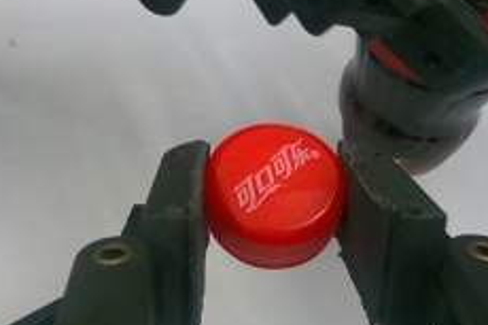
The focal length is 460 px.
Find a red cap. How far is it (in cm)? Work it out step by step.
Pixel: (274, 192)
Opposite edges: (275, 124), (275, 268)
Size in the image = 268 - 124 = 144 px
Physical size ≈ 2.8 cm
Distance from the camera = focal length * physical size / size in the image = 460 * 2.8 / 144 = 8.9 cm
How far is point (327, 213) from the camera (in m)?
0.085
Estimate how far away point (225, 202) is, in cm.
8.6
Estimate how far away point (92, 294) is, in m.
0.061
